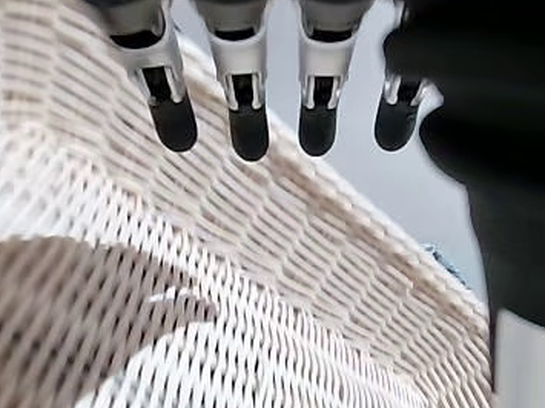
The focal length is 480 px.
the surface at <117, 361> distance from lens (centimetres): 15.3
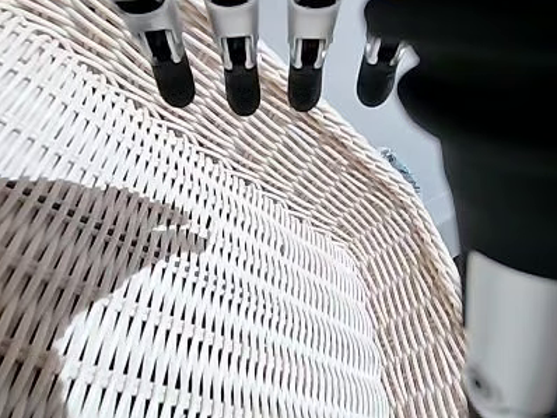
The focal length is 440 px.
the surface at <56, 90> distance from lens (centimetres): 19.3
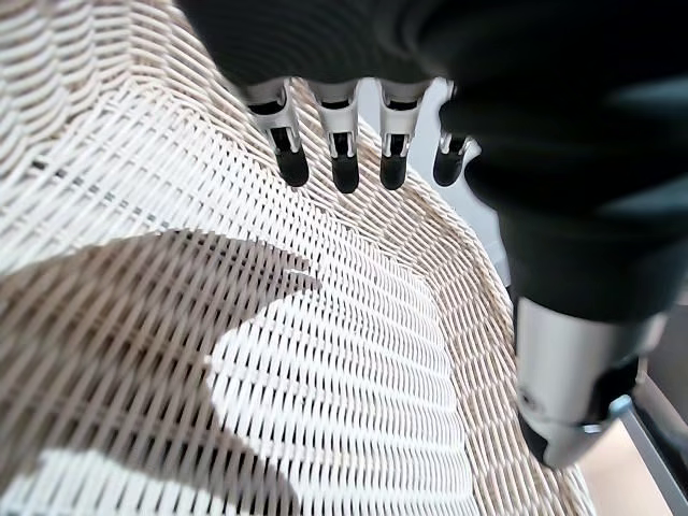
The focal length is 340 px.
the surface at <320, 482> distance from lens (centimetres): 14.8
